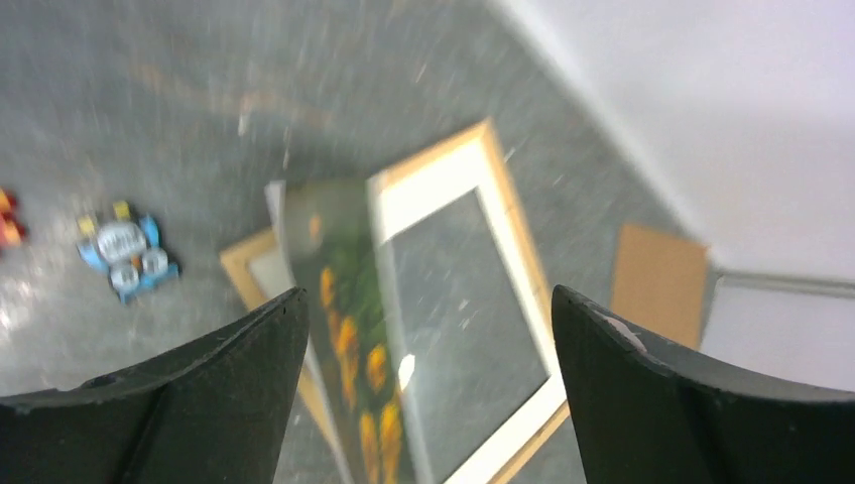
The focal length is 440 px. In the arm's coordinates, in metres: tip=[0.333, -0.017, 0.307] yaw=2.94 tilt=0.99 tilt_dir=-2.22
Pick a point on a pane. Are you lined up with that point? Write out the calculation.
Pane: at (479, 373)
Going straight down, the gripper lands at: (254, 258)
Gap right in the image ~ 0.271 m
Gap up in the image ~ -0.161 m
Image right, in the arm's axes = (cos(yaw), sin(yaw)) = (cos(2.94), sin(2.94)) = (-0.980, 0.200)
Image up, in the arm's axes = (-sin(yaw), cos(yaw)) = (-0.200, -0.980)
Move = gap right * image right + gap up * image up = 0.271 * (-0.980, 0.200) + (-0.161) * (-0.200, -0.980) = (-0.233, 0.212) m
Target = tip + move = (0.333, -0.017) + (-0.233, 0.212) = (0.100, 0.195) m
Length of the move = sqrt((-0.233)**2 + 0.212**2) = 0.315 m
Lined up (within 0.02 m)? 0.315 >= 0.02, so no
